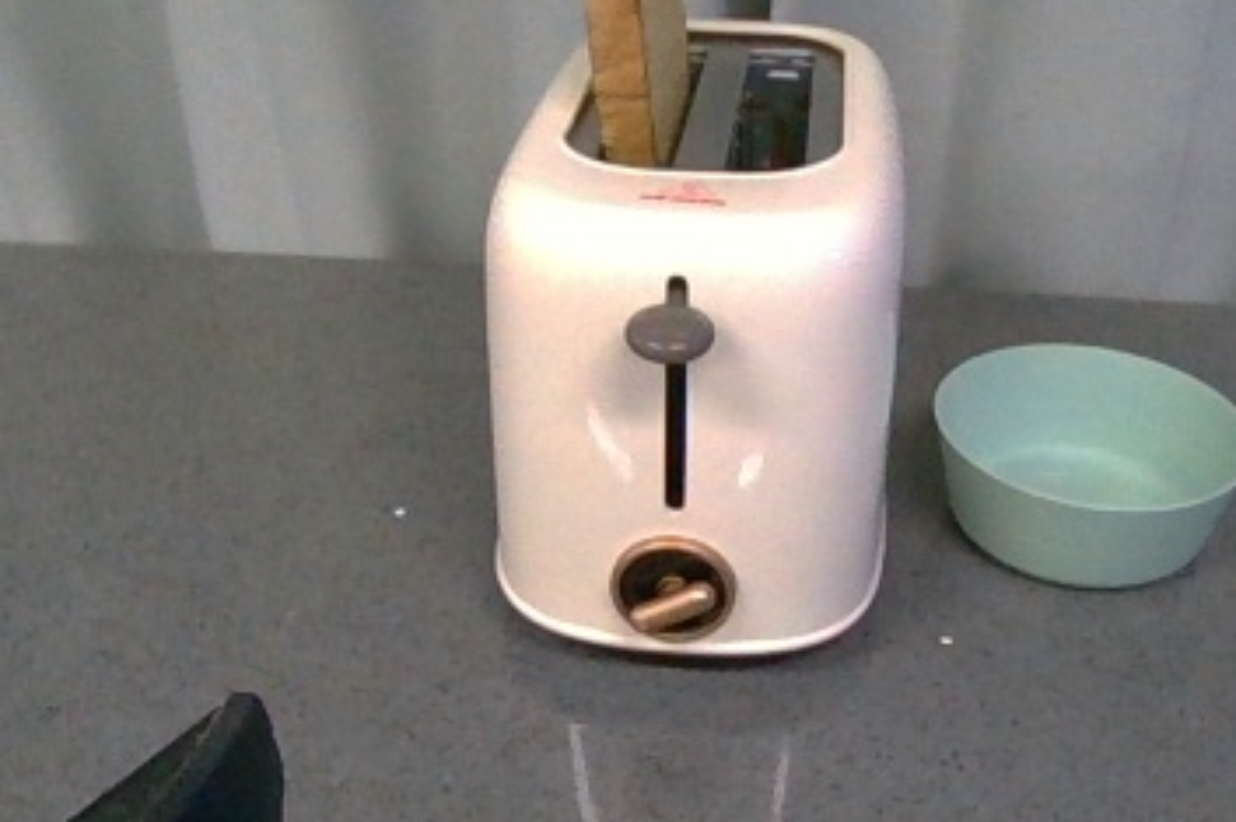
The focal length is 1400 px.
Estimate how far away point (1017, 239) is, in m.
0.727
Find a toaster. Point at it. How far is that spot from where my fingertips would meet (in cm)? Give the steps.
Where the fingertips would meet: at (821, 755), depth ≈ 10.2 cm
Toaster: at (695, 309), depth ≈ 38.7 cm
Ahead = object depth − fingertip depth = 38.7 − 10.2 = 28.5 cm
Right of the fingertips ≈ -1.0 cm
Down from the fingertips ≈ -6.3 cm
Total distance = √(ahead² + right² + down²) = √(28.5² + (-1.0)² + (-6.3)²) = 29.2 cm
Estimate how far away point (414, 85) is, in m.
0.712
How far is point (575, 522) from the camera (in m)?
0.436
